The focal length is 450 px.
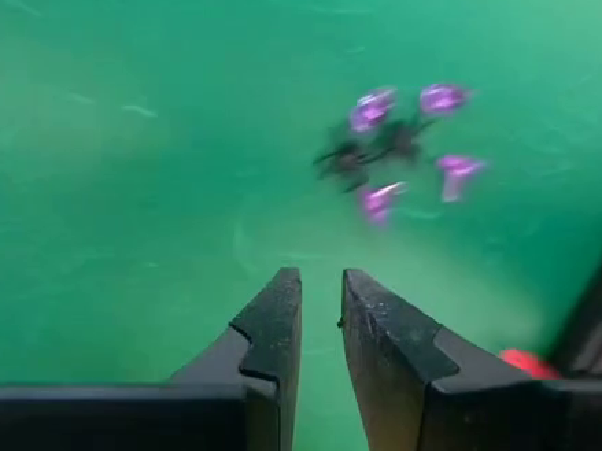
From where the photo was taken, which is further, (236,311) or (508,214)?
(508,214)

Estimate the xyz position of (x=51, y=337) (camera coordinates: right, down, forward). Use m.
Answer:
(-0.117, 0.053, 0.206)

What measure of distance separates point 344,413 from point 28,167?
0.200 meters

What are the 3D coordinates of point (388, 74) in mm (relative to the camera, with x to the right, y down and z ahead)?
(42, -73, 216)

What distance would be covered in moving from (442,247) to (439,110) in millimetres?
71

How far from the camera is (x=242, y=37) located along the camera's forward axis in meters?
0.198

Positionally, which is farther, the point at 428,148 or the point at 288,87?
the point at 428,148

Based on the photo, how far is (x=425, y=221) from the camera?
0.769ft

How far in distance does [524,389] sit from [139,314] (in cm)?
19.9

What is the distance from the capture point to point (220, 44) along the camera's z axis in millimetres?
197

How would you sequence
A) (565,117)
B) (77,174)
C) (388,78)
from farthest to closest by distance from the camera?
1. (565,117)
2. (388,78)
3. (77,174)

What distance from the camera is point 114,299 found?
0.208 meters

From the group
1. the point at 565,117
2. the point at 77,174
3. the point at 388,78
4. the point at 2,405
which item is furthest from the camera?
the point at 565,117

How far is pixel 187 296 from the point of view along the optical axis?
215mm

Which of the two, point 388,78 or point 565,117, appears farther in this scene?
point 565,117

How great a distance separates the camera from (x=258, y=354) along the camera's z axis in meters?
0.066

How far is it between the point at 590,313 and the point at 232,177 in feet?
0.707

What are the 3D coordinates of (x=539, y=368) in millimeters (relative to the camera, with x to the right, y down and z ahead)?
(137, 82, 261)

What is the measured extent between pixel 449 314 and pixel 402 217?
63mm

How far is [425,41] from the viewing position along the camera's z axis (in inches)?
8.51

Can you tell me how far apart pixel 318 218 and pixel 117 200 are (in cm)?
9.5

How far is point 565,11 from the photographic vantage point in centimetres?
22.8

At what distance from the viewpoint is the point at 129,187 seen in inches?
7.88
